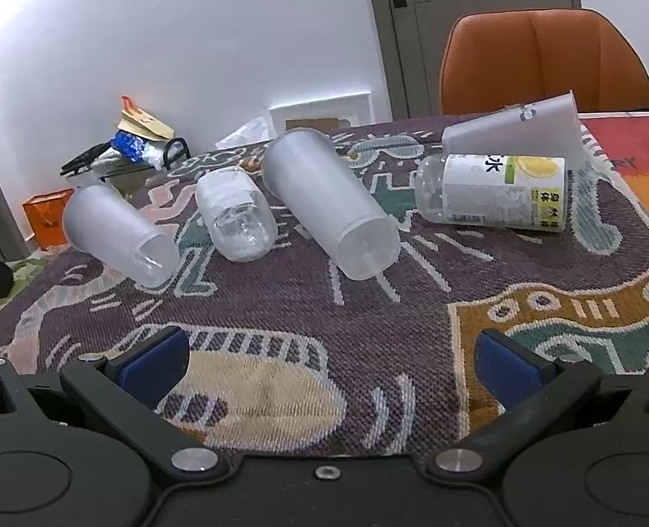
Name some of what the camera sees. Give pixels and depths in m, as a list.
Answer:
- orange chair (544, 61): 0.793 m
- woven patterned cloth (375, 344): 0.288 m

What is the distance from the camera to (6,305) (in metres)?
0.440

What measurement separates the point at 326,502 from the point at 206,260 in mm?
396

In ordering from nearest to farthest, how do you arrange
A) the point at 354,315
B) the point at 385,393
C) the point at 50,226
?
the point at 385,393, the point at 354,315, the point at 50,226

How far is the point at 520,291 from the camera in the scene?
0.931 ft

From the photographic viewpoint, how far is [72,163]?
201.1 cm

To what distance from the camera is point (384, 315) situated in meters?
0.311

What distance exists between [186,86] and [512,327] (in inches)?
78.59

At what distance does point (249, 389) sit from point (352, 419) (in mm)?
72

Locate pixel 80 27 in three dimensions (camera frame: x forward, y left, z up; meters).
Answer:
(1.788, 1.235, 1.154)

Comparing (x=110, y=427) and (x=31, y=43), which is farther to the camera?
(x=31, y=43)

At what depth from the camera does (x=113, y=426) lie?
66mm

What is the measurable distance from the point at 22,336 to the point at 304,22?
1684 millimetres

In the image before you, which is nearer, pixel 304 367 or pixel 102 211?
pixel 304 367

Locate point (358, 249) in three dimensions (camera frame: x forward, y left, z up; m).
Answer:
(0.336, -0.026, 0.011)

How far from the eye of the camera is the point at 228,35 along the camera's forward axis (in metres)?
1.739

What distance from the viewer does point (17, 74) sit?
197.3 cm

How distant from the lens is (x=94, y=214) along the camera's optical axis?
432 mm
